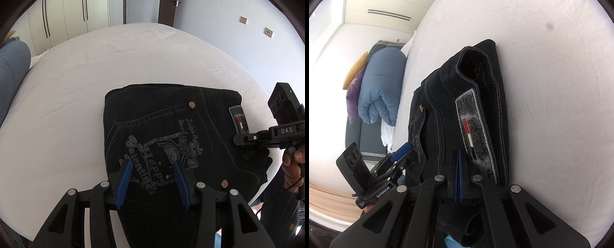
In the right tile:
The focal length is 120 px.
- Compute the depth of the spot at column 374, row 76 in camera coordinates. (in millimetres) Return JSON.
- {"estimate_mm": 775}
- Compute the depth of the spot at column 382, row 67 in camera coordinates. (in millimetres) Return JSON.
- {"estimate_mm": 818}
- Compute the depth of the spot at column 398, row 81 in camera coordinates. (in millimetres) Return JSON.
- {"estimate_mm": 891}
- Compute the depth of the rolled blue duvet @ column 382, row 85 in camera coordinates. (in millimetres) Return JSON.
- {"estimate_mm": 772}
